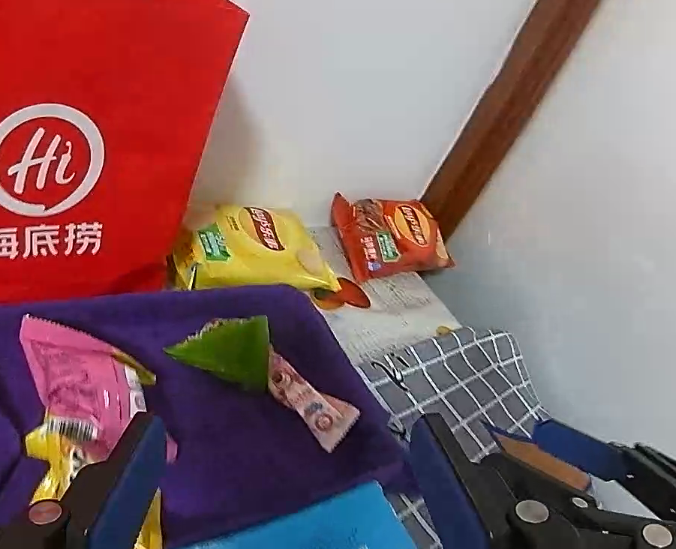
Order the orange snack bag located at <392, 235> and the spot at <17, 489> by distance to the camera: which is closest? The spot at <17, 489>
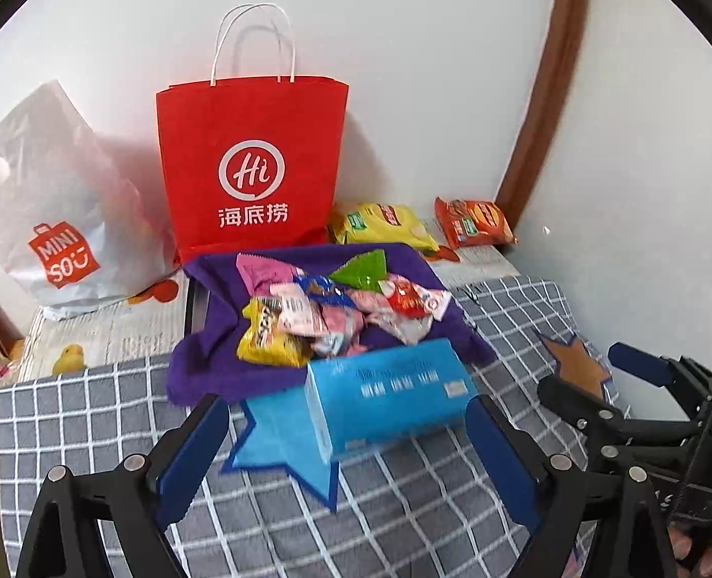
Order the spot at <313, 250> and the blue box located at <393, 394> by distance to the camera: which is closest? The blue box located at <393, 394>
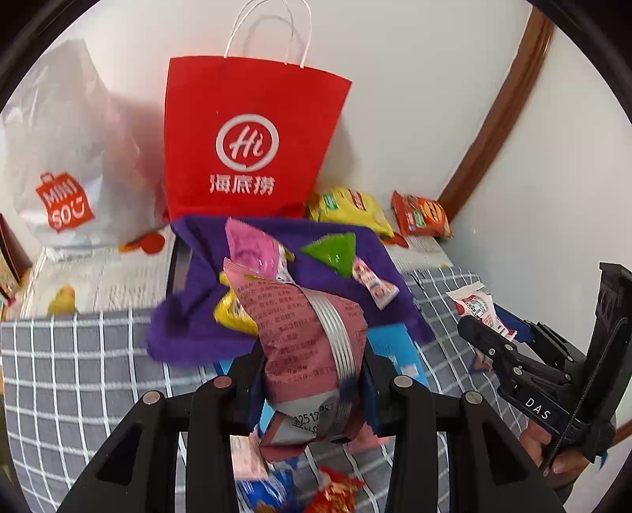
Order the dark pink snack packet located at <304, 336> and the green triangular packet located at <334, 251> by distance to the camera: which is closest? The dark pink snack packet
